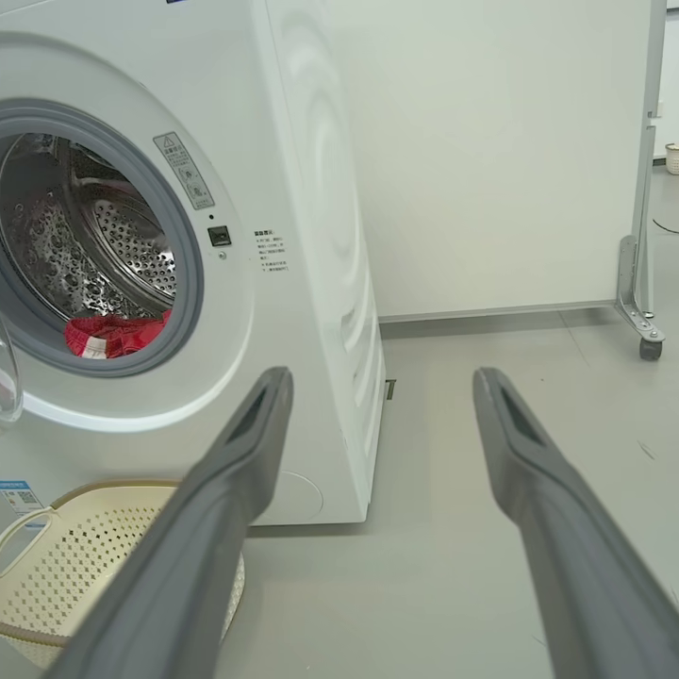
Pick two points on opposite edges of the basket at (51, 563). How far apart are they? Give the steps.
Real size ≈ 23.6 cm
Edges: (0, 636), (109, 482)
Size in the image = √((109 - 0)² + (636 - 482)²) = 189 px
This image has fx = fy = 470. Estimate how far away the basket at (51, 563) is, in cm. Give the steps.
Distance = focal length × real size / size in the image = 470 × 23.6 / 189 = 58.7 cm
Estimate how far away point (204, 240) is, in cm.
50.8
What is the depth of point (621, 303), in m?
1.075
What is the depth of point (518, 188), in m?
0.976
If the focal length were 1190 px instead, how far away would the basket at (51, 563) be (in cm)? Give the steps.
Distance = focal length × real size / size in the image = 1190 × 23.6 / 189 = 148.6 cm
